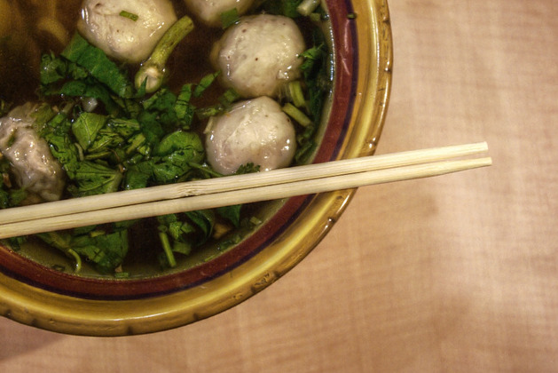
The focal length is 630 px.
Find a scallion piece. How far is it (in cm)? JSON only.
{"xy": [161, 56], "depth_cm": 24.7}
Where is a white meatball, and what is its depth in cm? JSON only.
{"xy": [259, 54], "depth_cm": 23.9}
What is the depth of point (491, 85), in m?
0.28
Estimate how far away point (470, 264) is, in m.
0.28
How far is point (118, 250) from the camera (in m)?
0.24
